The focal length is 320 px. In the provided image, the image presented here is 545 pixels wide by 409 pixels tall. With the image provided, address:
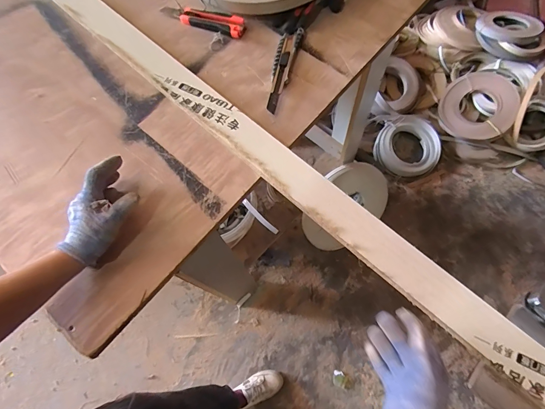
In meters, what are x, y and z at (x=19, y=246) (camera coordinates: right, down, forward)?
(-0.364, 0.062, 0.479)

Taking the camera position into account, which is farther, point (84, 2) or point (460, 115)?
point (460, 115)

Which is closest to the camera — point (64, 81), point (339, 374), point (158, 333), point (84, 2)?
point (64, 81)

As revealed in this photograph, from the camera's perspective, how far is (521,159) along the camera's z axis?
144.7 centimetres

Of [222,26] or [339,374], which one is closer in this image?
[222,26]

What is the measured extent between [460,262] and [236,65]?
1326 millimetres

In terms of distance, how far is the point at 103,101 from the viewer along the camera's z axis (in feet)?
1.859

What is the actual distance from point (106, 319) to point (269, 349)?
3.069ft

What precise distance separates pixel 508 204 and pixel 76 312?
5.377 feet

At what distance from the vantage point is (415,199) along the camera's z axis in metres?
1.417

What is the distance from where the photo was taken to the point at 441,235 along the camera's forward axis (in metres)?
1.378

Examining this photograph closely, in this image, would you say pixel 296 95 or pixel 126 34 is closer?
pixel 296 95

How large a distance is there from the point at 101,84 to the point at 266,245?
730 millimetres

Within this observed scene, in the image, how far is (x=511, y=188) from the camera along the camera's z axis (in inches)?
56.78

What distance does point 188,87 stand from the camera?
20.71 inches

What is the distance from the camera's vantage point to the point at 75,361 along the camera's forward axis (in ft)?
4.186

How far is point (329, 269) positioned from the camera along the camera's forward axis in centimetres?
136.0

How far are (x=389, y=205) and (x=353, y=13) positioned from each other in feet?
3.263

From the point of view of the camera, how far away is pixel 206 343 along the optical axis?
1.263 meters

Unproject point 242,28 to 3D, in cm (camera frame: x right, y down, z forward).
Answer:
(-5.2, -31.3, 59.2)

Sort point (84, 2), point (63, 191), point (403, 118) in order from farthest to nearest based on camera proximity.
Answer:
point (403, 118) → point (84, 2) → point (63, 191)

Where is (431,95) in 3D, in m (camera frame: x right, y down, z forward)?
(0.778, -0.527, 1.545)

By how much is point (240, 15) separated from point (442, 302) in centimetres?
57.4
